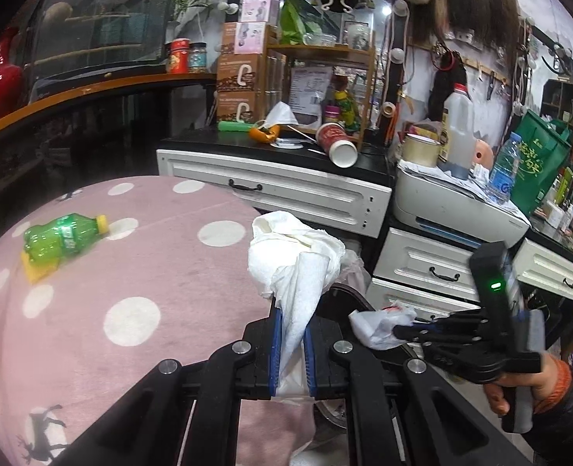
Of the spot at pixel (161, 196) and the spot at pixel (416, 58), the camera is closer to the spot at pixel (161, 196).
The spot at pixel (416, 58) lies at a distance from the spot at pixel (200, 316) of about 1.019 m.
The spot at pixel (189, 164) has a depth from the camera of 0.715 m.
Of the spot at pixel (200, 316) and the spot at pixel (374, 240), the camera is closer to the spot at pixel (200, 316).
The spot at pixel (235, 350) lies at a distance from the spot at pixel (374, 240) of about 0.642 m.
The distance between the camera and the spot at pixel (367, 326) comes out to 0.252 m.
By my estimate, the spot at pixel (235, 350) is 0.073 m from the camera.
